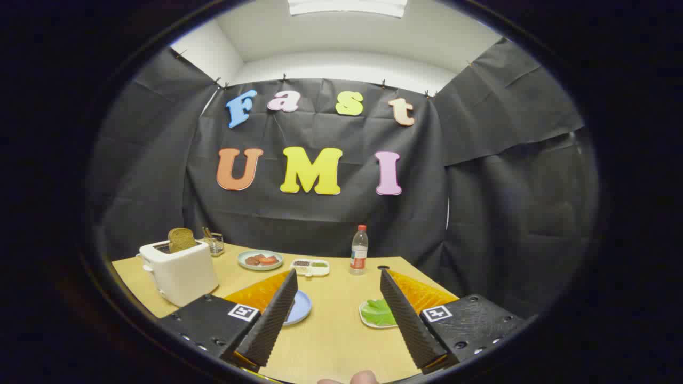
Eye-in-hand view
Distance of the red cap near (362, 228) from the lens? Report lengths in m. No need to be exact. Close to 0.65 metres.
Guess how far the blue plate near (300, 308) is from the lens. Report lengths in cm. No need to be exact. Estimated at 33 centimetres.
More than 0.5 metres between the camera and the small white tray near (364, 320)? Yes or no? No
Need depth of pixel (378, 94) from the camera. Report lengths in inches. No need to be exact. Its depth is about 43 inches.
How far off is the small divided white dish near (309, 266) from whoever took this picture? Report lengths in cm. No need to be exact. Looks like 64 centimetres.
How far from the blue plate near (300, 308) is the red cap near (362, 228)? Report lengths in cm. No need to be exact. I get 41 centimetres.
